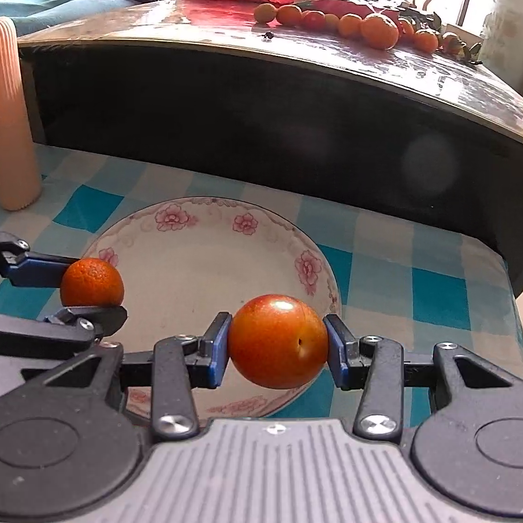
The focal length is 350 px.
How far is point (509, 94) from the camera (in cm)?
37.5
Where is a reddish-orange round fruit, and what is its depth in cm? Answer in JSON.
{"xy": [277, 339], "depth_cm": 11.7}
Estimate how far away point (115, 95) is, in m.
0.300
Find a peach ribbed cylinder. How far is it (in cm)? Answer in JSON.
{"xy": [6, 131], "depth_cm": 22.6}
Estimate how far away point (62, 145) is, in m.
0.365
